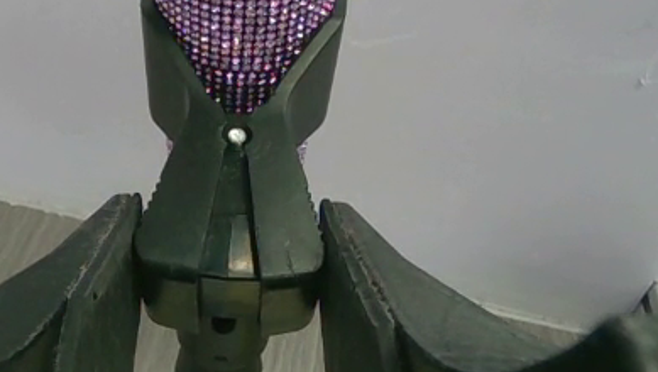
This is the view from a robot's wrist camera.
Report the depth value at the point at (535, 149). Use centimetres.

Approximately 39.0 cm.

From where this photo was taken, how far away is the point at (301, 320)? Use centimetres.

Approximately 12.4 cm.

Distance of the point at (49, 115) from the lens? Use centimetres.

Approximately 39.7 cm.

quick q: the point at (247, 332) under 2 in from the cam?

No.

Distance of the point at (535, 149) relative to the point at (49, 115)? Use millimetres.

Approximately 263 mm.

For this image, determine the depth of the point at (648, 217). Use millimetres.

Approximately 416 mm.

